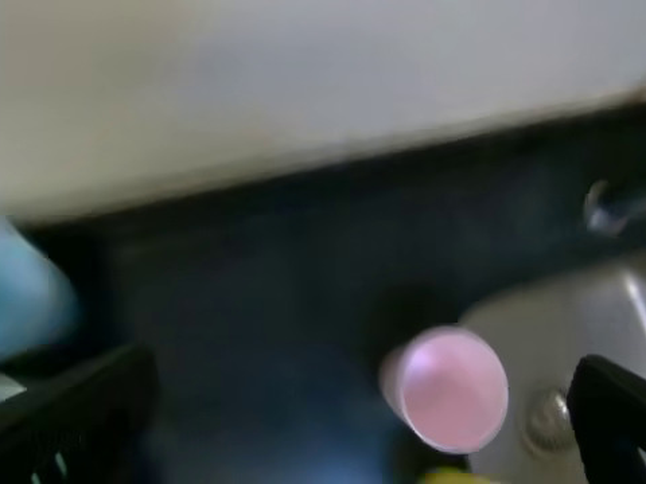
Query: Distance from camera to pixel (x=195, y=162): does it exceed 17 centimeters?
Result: Yes.
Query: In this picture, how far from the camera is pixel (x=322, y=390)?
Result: 33.7 centimeters.
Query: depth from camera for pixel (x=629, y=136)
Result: 47.9 centimeters.
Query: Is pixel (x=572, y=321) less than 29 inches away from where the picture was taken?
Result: Yes.
